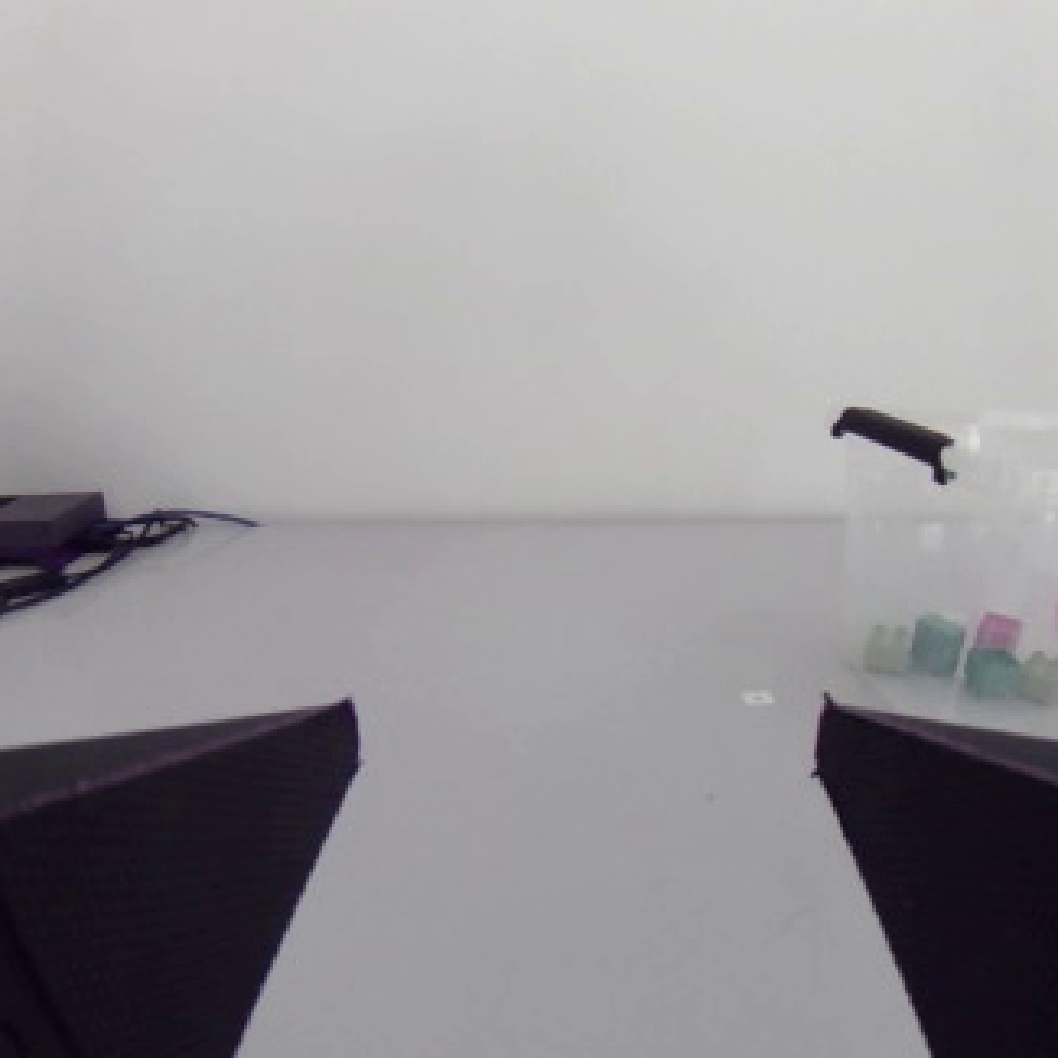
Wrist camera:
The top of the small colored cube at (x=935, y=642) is 59 mm above the work surface.
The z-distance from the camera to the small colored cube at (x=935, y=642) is 423 mm.
